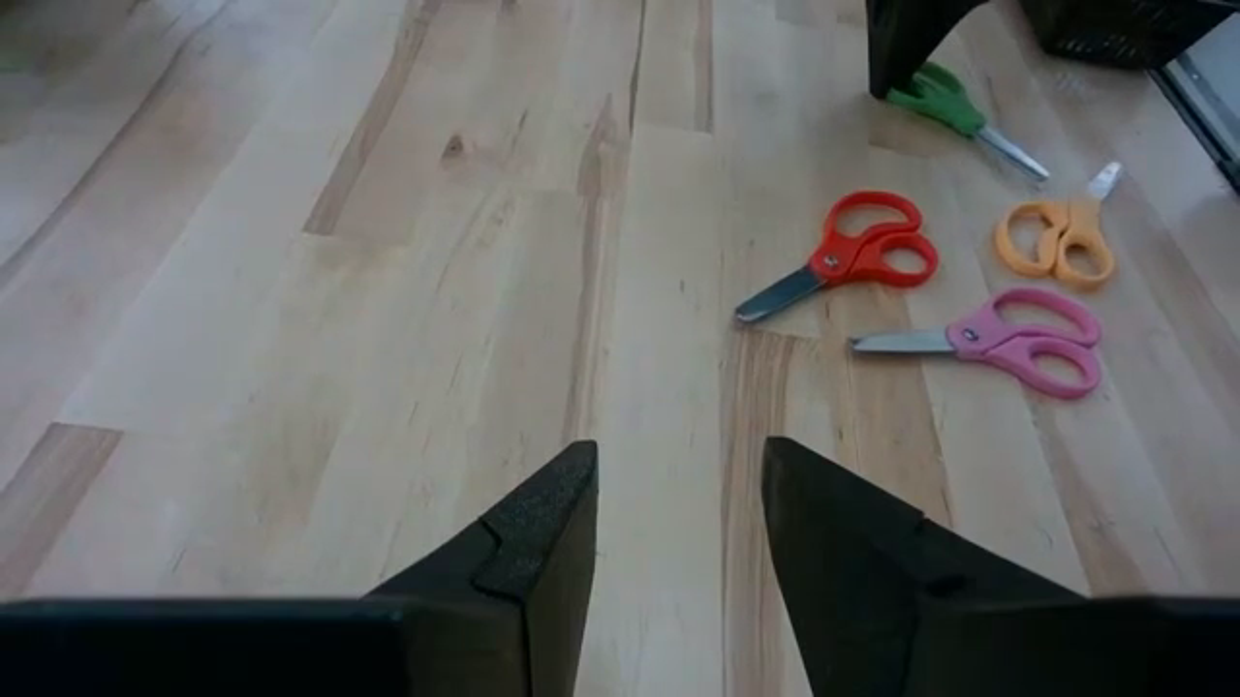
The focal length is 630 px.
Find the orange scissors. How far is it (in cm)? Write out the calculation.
Pixel: (1070, 215)
Edges: (1003, 219), (1100, 227)
Span in pixels = √((1100 − 1003)² + (227 − 219)²) = 97 px
Real span ≈ 4.8 cm
Depth = focal length × real span ÷ span in pixels = 630 × 4.8 ÷ 97 = 31.2 cm
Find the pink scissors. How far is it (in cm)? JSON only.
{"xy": [996, 341], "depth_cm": 26.3}
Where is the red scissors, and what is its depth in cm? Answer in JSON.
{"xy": [845, 260], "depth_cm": 27.8}
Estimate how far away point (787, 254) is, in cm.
28.6
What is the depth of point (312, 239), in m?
0.253
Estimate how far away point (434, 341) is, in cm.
23.3
